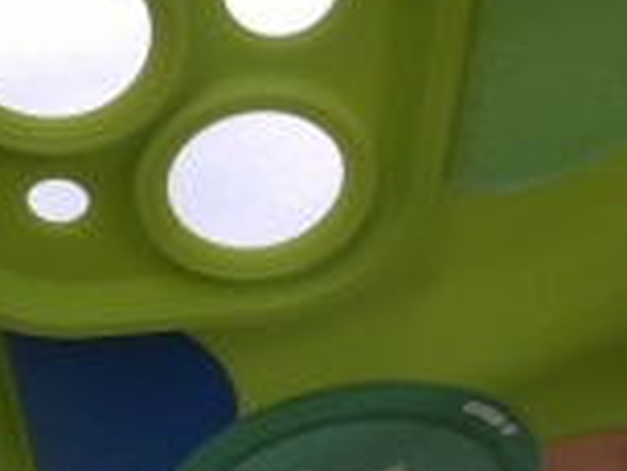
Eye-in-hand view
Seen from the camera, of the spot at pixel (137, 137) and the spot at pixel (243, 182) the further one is the spot at pixel (243, 182).
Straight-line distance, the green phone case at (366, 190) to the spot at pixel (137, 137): 1.6 cm.
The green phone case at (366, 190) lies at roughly 6.1 cm from the camera.
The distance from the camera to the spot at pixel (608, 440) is 8.8 cm.
